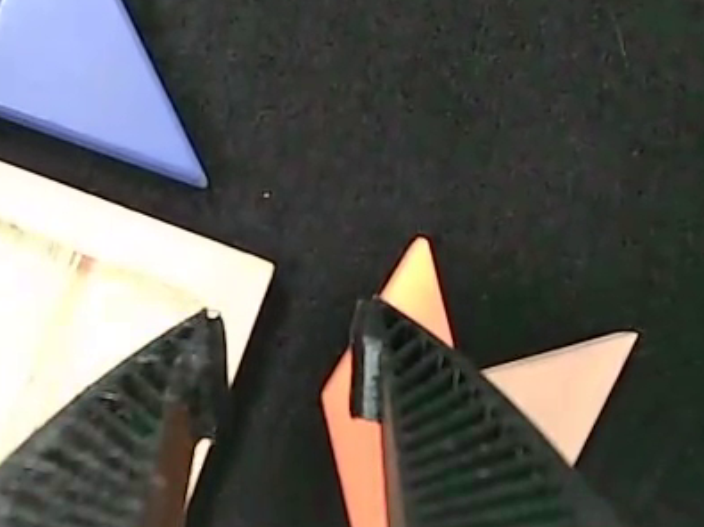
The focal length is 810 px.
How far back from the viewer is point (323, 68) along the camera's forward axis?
0.16m

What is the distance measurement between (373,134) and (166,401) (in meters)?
0.07

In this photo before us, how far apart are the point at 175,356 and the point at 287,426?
4.1 cm

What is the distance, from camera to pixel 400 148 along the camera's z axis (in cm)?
15.8

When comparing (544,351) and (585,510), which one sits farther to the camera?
(544,351)

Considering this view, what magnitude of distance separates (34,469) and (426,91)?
0.335 ft

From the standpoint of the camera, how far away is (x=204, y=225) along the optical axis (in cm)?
15.2

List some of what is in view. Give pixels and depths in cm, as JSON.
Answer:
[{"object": "orange triangle", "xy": [417, 291], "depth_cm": 14.8}]

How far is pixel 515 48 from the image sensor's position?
0.536 ft

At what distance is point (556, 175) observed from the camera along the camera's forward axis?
0.16 m

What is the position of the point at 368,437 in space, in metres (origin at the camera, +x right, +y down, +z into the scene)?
(0.003, 0.032, 0.150)

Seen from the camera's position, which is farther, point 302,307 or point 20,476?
point 302,307

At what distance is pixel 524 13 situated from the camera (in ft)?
0.54

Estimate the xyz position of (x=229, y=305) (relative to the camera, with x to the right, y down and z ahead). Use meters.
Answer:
(-0.022, 0.008, 0.146)

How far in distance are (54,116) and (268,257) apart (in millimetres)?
47

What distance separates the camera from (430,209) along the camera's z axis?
0.518ft

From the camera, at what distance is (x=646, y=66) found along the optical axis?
16.7 cm

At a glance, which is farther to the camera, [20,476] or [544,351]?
[544,351]
